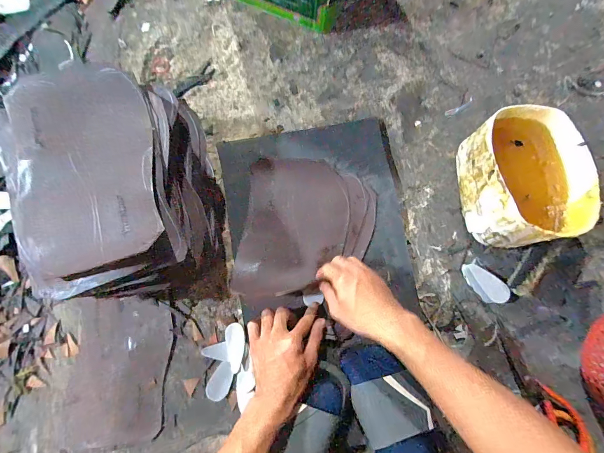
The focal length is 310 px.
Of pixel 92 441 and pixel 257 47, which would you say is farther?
pixel 257 47

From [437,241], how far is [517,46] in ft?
1.415

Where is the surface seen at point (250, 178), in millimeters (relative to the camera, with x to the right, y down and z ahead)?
(-90, -82, 535)

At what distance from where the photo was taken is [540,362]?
0.481m

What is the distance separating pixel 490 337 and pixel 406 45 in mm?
549

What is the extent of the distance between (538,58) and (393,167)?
0.374 metres

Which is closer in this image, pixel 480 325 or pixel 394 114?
pixel 480 325

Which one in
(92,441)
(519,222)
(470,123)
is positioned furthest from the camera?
(470,123)

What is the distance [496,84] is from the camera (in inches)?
23.48

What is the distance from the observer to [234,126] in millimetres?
576

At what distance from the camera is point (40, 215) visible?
371mm

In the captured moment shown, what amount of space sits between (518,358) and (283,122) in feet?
1.816

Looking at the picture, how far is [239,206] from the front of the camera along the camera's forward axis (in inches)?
20.72

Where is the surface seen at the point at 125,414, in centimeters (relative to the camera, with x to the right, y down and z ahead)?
(-26.4, 28.1, 46.1)

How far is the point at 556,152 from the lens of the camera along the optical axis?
0.456 m

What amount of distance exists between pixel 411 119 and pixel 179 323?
53.8 cm

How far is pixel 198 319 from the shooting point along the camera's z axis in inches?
19.47

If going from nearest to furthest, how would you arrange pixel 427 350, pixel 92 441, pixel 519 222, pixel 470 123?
pixel 427 350 → pixel 519 222 → pixel 92 441 → pixel 470 123

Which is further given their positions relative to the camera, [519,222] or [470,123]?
[470,123]

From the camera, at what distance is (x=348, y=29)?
601 millimetres

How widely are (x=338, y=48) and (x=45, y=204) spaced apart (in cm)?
54.1

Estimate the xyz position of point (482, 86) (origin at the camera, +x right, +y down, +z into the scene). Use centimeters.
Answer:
(34.5, -26.7, 59.1)

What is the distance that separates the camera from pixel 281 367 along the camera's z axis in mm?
402
